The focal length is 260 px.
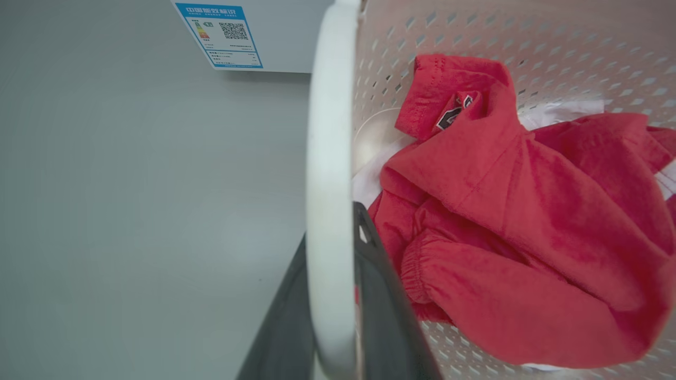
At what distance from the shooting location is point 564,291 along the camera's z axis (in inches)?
5.33

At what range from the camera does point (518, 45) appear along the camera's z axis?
0.535 ft

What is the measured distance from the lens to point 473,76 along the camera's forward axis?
0.161 metres

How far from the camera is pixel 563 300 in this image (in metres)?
0.133

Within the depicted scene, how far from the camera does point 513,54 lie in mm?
168

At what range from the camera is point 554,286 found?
13.7 centimetres

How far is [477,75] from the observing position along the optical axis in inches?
6.32
